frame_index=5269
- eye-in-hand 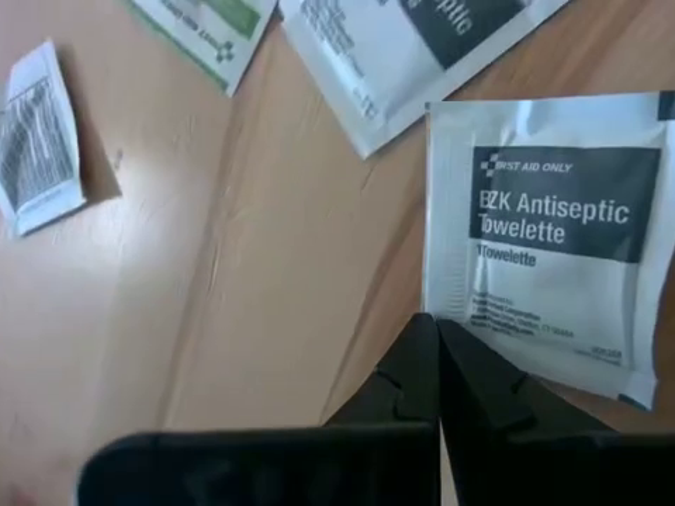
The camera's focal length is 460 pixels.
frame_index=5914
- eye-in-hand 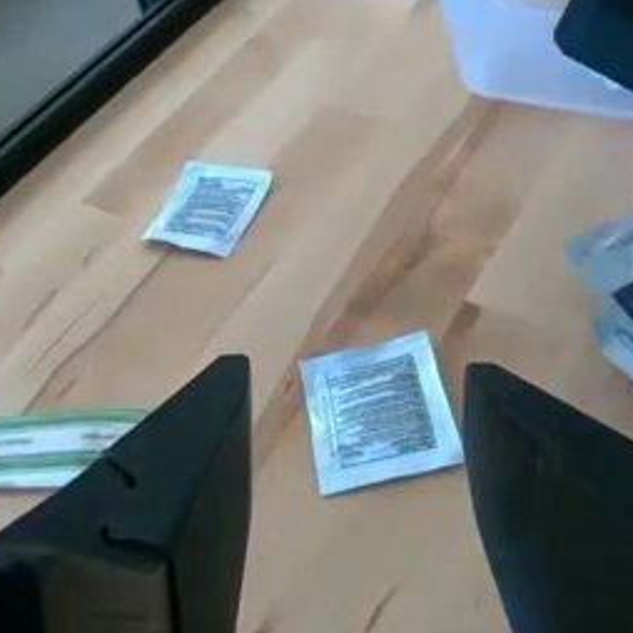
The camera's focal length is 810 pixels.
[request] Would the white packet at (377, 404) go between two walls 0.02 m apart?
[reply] Nope.
